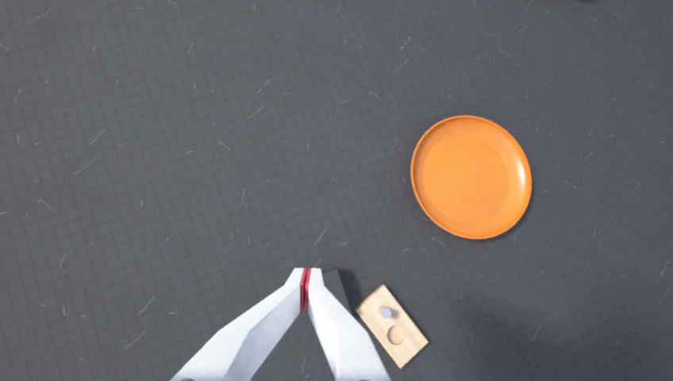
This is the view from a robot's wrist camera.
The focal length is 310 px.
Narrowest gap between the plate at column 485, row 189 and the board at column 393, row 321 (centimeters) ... 8.1
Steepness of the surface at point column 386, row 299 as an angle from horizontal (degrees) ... 0
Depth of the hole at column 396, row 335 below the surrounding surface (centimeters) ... 0.6
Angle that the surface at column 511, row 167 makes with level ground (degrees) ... 25
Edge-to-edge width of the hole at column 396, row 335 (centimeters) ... 1.8
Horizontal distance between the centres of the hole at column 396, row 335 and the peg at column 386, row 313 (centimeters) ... 2.6
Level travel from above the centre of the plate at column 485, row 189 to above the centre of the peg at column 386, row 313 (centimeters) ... 16.7
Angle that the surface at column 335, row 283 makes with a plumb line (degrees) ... 90
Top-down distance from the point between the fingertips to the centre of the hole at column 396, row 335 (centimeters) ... 11.2
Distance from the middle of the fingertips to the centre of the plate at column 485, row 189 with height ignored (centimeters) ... 19.4
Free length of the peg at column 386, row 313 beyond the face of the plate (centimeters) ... 1.5
